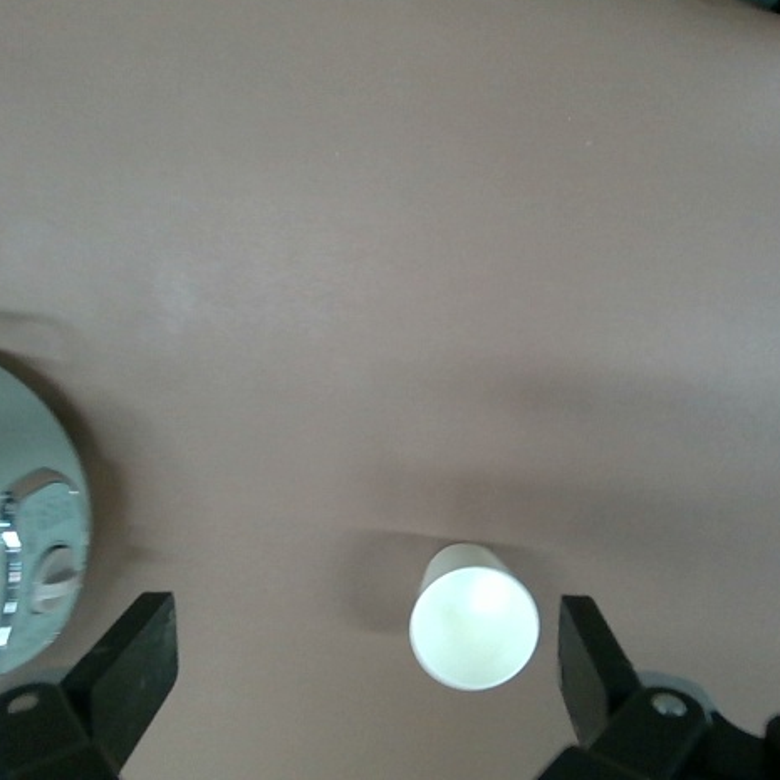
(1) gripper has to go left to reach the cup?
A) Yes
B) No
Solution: B) No
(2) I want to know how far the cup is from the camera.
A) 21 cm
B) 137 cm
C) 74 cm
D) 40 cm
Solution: D) 40 cm
